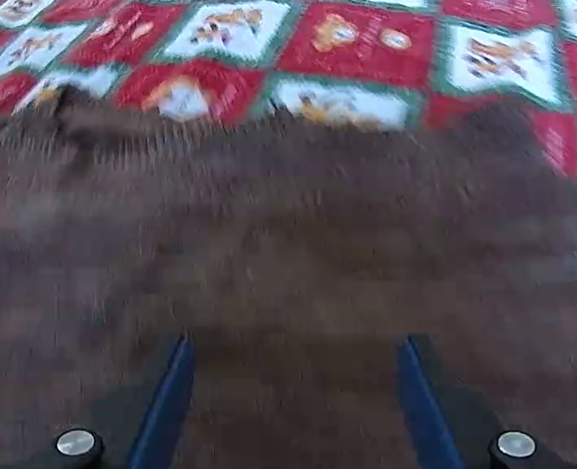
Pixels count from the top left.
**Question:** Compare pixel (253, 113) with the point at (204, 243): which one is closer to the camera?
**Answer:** The point at (204, 243)

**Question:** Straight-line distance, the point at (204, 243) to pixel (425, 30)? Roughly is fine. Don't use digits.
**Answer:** Twenty-three centimetres

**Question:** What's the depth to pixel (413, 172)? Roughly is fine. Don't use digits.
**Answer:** Twenty-one centimetres

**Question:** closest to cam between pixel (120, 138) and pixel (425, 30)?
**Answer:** Pixel (120, 138)

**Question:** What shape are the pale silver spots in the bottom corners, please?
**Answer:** They are round, like small discs.

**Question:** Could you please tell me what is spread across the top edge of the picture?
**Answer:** A patterned festive fabric

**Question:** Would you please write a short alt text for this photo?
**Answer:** Two dark gripper fingers with blue edges reach over a brown cloth lying on a colourful checked fabric.

